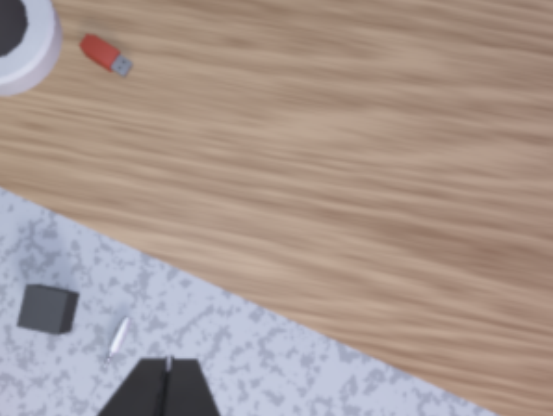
In terms of distance to the camera, between the block at (47,309) and point (69,140) the larger belongs to point (69,140).
Looking at the plug at (117,338) and point (158,78), the camera sits closer to the plug at (117,338).
Between point (244,402) and point (503,47), the one that lies farther from the camera is point (503,47).
The distance between the camera and point (266,351) comes out to 299 mm.
